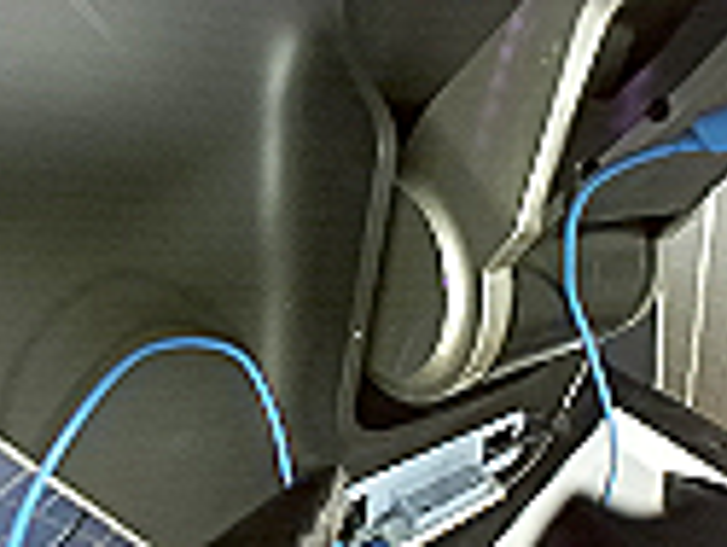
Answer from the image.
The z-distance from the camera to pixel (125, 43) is 0.201 metres.
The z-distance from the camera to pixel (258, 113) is 0.236 metres.
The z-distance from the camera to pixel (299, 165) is 0.245 metres.
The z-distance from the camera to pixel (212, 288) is 0.246 metres.
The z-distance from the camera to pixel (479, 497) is 0.377 metres.
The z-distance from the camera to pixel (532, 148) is 0.193 metres.
